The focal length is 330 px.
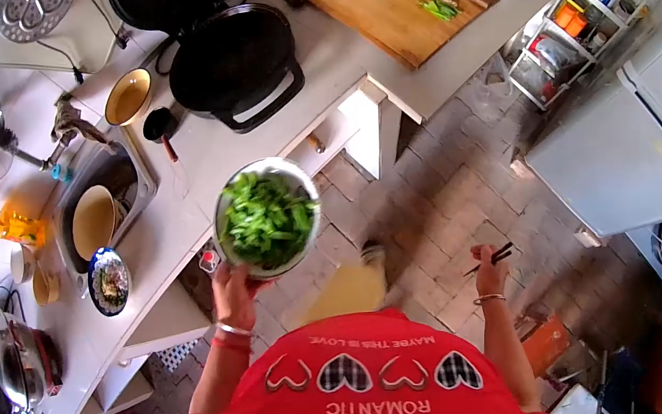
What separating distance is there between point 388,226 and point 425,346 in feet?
3.548

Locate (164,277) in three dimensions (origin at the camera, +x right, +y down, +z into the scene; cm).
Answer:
(-41.6, 17.4, 72.0)

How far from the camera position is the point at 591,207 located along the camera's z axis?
1.035 m

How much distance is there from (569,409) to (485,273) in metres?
0.933

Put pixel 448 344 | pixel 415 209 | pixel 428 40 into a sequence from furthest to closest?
pixel 415 209, pixel 428 40, pixel 448 344

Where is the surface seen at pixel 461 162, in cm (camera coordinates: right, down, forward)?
(58.0, -19.7, 137.2)

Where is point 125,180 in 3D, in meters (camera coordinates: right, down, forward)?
(-0.644, -0.070, 0.866)

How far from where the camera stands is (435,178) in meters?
1.380

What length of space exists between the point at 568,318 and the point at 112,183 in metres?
2.061

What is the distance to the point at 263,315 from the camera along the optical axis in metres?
1.272

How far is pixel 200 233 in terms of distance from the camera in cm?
71.4

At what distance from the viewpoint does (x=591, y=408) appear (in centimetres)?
75.3

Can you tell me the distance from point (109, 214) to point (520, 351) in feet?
3.451

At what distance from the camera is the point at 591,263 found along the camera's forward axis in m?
1.208

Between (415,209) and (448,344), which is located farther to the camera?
(415,209)

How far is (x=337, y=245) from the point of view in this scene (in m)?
1.386

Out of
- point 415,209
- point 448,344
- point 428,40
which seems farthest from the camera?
point 415,209

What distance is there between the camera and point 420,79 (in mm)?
727

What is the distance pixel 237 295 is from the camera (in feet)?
1.546

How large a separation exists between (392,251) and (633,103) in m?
1.148

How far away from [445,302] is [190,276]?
3.982 ft

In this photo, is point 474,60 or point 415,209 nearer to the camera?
point 474,60

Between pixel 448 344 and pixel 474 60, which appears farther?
pixel 474 60
